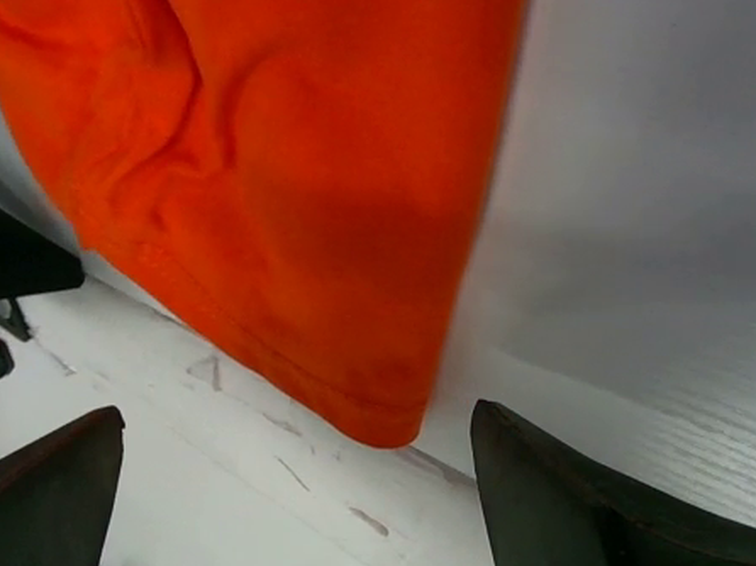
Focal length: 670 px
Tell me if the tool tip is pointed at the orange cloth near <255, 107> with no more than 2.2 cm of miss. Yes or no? no
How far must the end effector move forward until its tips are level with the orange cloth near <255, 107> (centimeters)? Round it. Estimated 4 cm.
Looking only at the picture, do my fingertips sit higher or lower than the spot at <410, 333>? The fingertips are lower in the picture.
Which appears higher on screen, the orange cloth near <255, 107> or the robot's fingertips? In the image, the orange cloth near <255, 107> appears higher than the robot's fingertips.
